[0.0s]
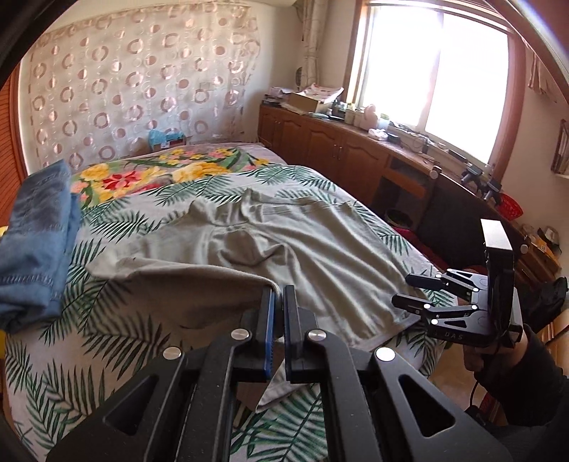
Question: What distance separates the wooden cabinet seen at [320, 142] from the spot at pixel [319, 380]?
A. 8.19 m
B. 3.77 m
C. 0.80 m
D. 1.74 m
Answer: D

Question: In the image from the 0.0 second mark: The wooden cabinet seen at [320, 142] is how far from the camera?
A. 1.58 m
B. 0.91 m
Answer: A

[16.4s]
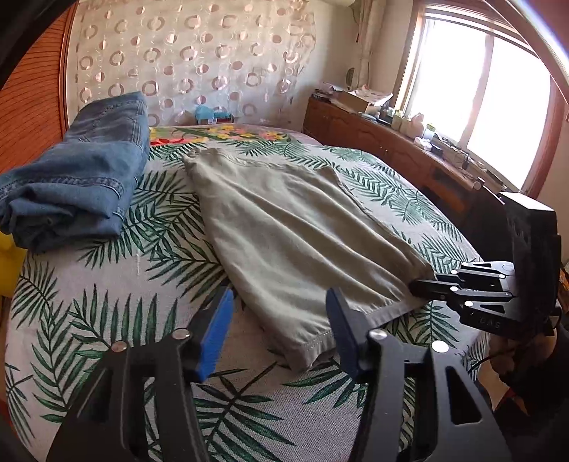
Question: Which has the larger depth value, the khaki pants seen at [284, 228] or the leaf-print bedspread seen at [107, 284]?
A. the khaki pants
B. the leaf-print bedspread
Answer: A

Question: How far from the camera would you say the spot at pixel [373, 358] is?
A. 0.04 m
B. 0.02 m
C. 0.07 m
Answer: C

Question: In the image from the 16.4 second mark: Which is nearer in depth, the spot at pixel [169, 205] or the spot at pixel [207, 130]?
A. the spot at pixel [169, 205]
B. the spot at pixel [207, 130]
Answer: A

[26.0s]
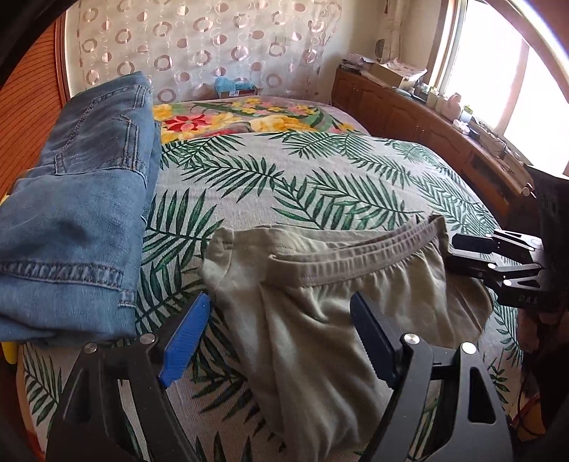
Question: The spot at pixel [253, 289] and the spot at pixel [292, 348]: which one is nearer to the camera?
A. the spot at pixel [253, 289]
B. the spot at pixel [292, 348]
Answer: B

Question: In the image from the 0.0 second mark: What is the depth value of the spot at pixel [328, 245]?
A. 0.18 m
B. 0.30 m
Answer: B

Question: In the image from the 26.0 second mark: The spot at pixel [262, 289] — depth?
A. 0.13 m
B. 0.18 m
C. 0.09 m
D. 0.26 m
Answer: A

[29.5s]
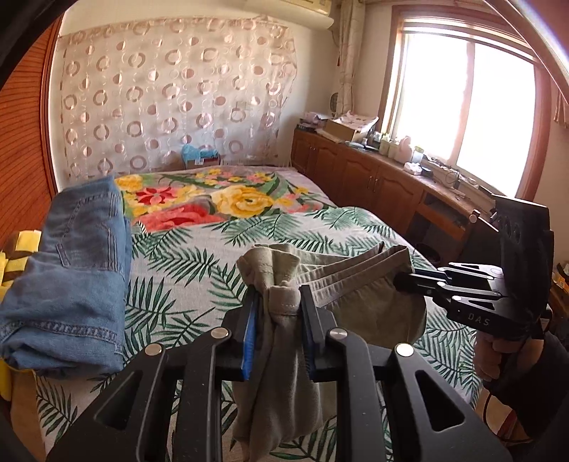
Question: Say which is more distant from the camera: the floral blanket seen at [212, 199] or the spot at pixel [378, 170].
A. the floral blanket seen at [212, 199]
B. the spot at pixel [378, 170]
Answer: B

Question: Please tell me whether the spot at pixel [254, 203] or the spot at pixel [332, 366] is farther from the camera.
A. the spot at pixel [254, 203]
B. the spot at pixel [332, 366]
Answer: A

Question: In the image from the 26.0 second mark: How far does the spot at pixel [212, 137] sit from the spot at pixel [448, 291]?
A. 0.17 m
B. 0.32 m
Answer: B

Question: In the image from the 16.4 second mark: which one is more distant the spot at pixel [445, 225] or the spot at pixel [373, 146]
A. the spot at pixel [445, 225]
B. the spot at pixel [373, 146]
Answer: B

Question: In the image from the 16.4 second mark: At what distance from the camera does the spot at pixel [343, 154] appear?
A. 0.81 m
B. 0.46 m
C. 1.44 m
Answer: B

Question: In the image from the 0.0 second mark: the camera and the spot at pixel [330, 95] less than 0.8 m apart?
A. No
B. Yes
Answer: A

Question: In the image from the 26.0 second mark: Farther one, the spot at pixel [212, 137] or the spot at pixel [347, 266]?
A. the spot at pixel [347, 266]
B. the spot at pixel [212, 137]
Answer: B

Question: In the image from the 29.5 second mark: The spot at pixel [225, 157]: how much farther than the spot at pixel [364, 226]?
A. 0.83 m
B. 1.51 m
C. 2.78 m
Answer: B

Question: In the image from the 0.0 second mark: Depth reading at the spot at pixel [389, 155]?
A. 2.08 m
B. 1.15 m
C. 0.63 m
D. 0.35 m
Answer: B

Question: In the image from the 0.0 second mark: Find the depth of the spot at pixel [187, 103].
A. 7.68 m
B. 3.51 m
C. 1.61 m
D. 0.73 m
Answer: C

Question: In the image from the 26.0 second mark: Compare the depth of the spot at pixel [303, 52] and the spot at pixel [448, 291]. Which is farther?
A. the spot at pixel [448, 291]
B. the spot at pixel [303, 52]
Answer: B

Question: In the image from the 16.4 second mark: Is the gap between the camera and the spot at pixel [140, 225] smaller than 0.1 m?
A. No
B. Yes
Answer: A

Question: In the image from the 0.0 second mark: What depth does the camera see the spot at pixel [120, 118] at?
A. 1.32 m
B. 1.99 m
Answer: A

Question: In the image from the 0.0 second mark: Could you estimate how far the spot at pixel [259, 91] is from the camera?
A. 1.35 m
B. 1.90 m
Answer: B

